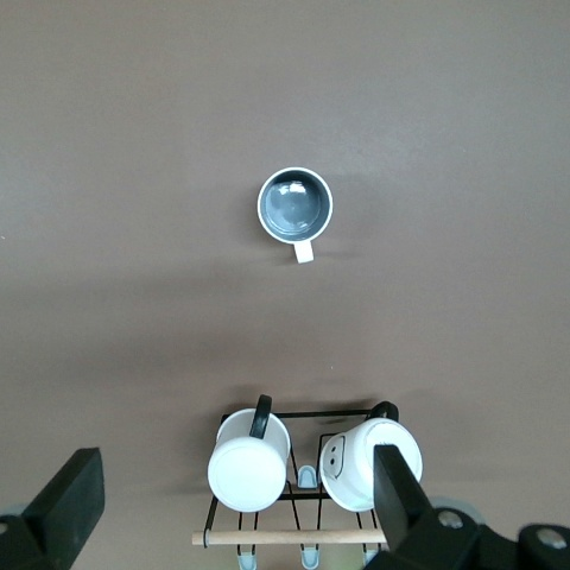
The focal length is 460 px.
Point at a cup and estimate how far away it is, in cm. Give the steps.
Location: (248, 460)
Opposite edges: (237, 509), (266, 395)
Size in the image = √((266 - 237)² + (509 - 395)²) = 118 px
Physical size ≈ 12.8 cm
Depth = focal length · physical size / size in the image = 460 · 12.8 / 118 = 49.9 cm
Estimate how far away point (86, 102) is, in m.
0.582
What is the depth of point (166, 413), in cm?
66.1
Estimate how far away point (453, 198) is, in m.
0.585
